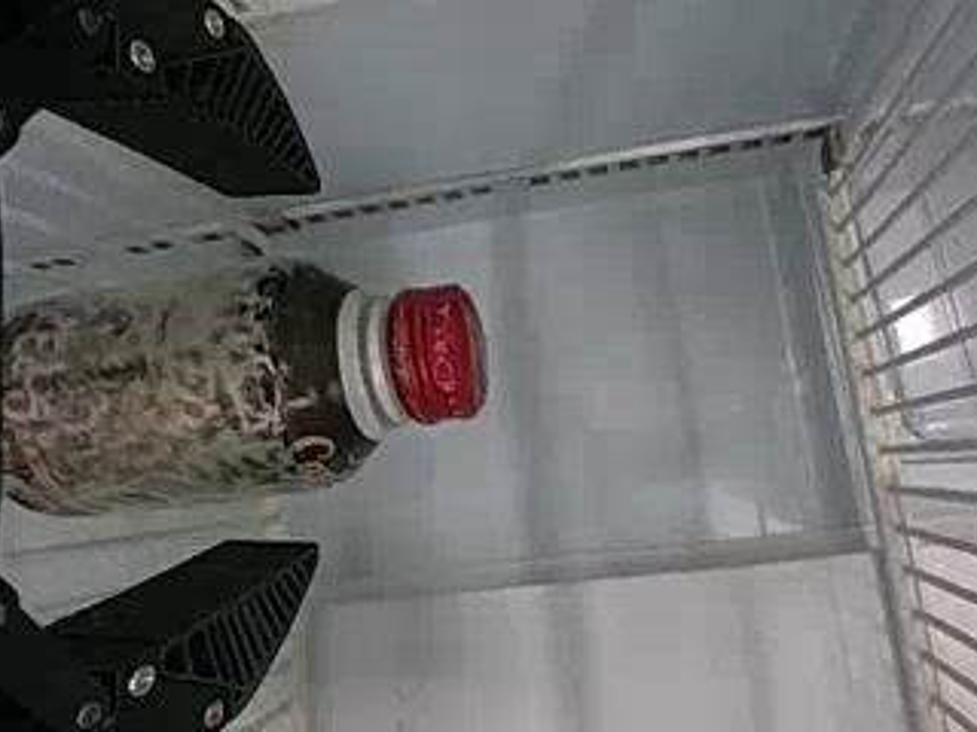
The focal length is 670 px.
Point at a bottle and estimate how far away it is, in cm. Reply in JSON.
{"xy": [172, 394], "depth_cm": 15.8}
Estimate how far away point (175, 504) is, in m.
0.18
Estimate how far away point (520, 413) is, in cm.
33.2
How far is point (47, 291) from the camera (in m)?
0.21
